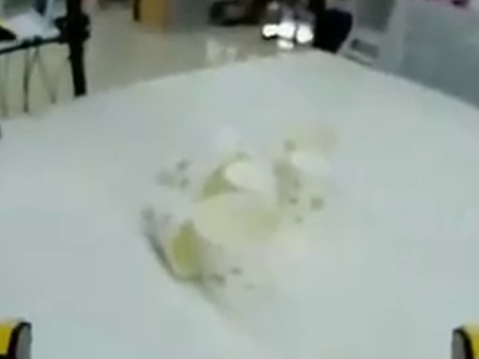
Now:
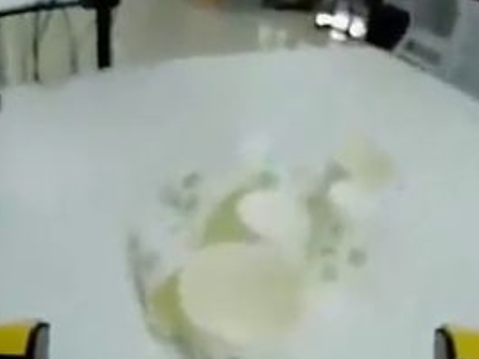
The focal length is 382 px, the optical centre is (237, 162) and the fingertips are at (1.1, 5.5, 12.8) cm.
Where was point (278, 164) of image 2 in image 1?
[248, 146]
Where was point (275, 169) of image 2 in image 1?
[246, 150]
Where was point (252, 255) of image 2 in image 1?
[240, 201]
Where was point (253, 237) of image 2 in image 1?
[240, 189]
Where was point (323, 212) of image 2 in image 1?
[289, 174]
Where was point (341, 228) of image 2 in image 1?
[304, 182]
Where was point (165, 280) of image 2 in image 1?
[179, 230]
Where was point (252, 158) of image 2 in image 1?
[227, 145]
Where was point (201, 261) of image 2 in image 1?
[205, 208]
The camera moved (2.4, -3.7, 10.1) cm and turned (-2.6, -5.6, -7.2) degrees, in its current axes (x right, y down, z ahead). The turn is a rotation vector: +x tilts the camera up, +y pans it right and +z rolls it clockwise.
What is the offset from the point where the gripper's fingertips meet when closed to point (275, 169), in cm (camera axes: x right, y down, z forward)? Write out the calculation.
In image 1: (246, 150)
Lens distortion: small
With the camera's turn undone = (246, 150) rotated by (2.6, 5.6, 7.2) degrees = (286, 136)
Disparity in y = 136 - 169 = -33 px
Pixels from centre = 136 - 162 = -26 px
Depth = (focal length * move down - pixels from centre * move ahead) / disparity = (382 * (-3.7) - (-26) * 10.1) / (-33) = (-1413.4 - (-262.6)) / (-33) = -1150.8 / (-33) = 34.9 cm
Right of the camera = (x - centre x) * depth / focal length = (275 - 237) * 34.9 / 382 = 3.5 cm
Down from the camera = (y - centre y) * depth / focal length = (169 - 162) * 34.9 / 382 = 0.6 cm
Offset = (right, down, depth) - fingertips = (3.5, 0.6, 34.9) - (1.1, 5.5, 12.8) = (2.4, -4.9, 22.1) cm
Between the fingers? no
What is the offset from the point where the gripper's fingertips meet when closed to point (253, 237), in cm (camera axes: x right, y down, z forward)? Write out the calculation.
In image 1: (240, 189)
Lens distortion: small
With the camera's turn undone = (240, 189) rotated by (2.6, 5.6, 7.2) degrees = (275, 174)
Disparity in y = 174 - 237 = -63 px
Pixels from centre = 174 - 162 = 12 px
Depth = (focal length * move down - pixels from centre * move ahead) / disparity = (382 * (-3.7) - 12 * 10.1) / (-63) = (-1413.4 - 121.2) / (-63) = -1534.6 / (-63) = 24.4 cm
Right of the camera ~ 1.1 cm
Down from the camera ~ 4.9 cm
Offset = (right, down, depth) - fingertips = (1.1, 4.9, 24.4) - (1.1, 5.5, 12.8) = (0.0, -0.6, 11.6) cm
Between the fingers? no
